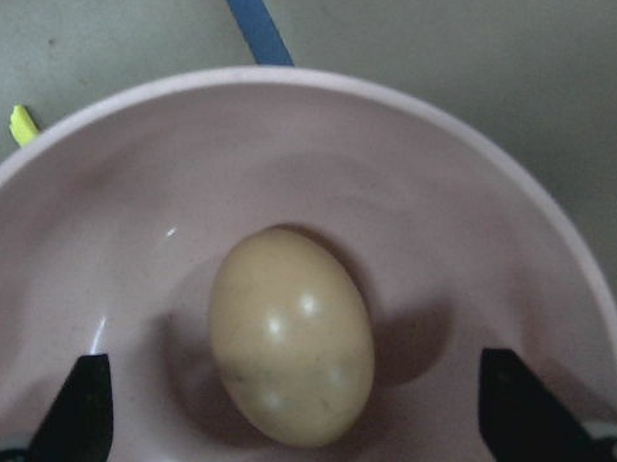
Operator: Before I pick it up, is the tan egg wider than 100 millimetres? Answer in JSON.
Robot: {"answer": false}
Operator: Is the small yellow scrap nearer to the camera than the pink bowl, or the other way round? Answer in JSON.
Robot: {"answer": "pink bowl"}
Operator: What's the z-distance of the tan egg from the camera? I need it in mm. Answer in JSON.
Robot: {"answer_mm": 154}
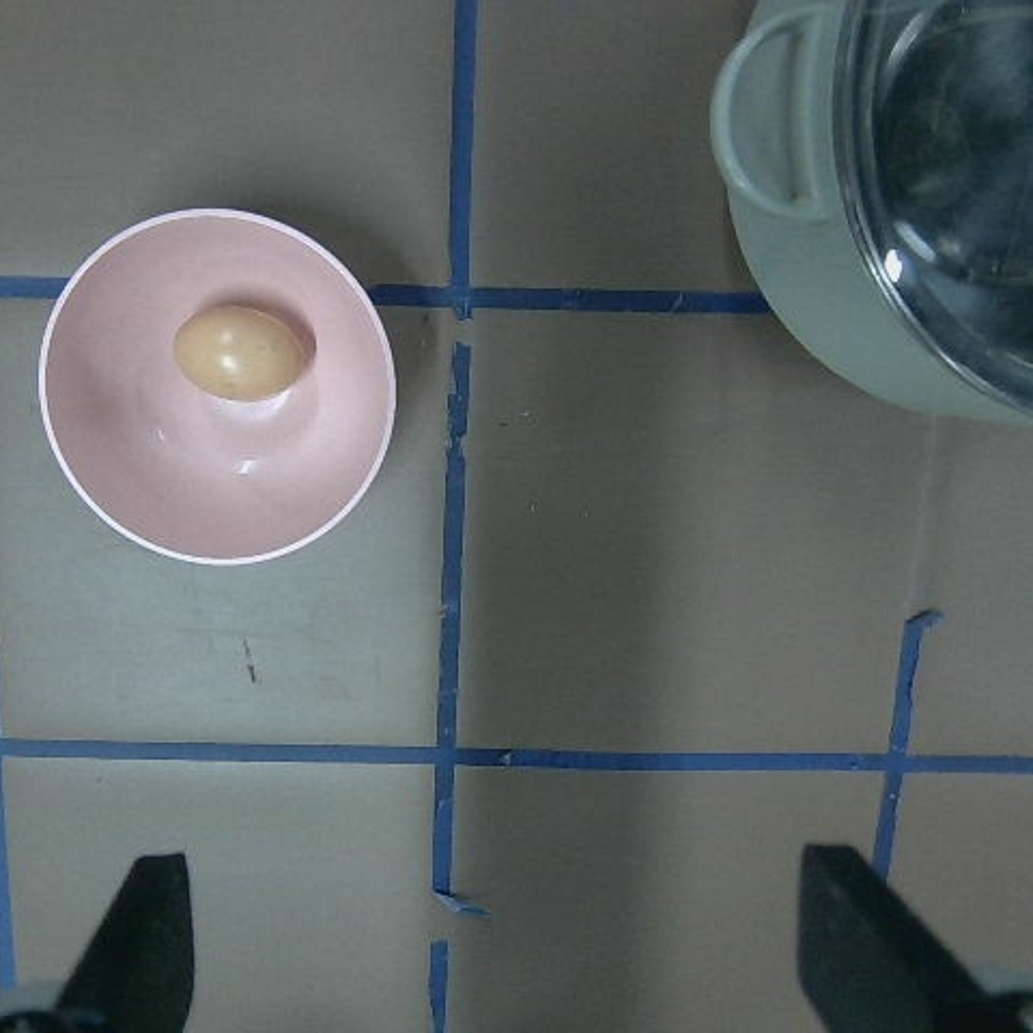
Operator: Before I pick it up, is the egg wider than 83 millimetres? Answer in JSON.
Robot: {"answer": false}
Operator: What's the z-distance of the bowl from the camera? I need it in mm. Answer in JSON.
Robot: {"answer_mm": 467}
